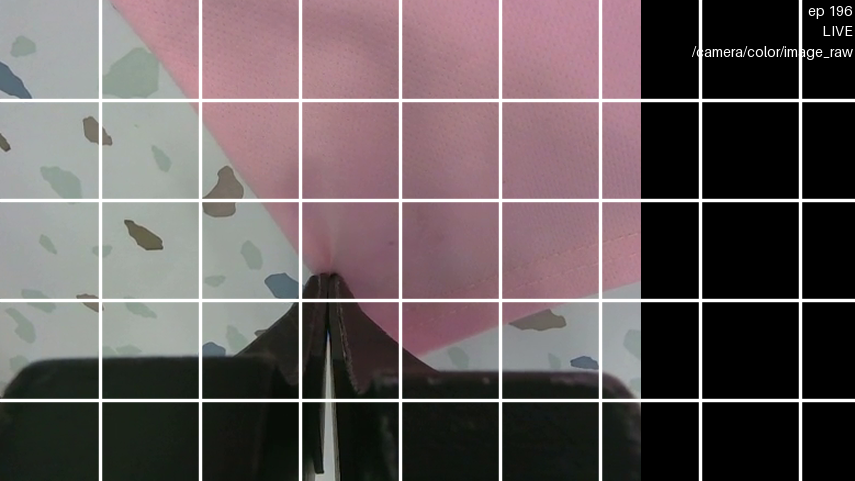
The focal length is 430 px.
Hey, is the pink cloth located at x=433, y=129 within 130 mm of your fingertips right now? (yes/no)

yes

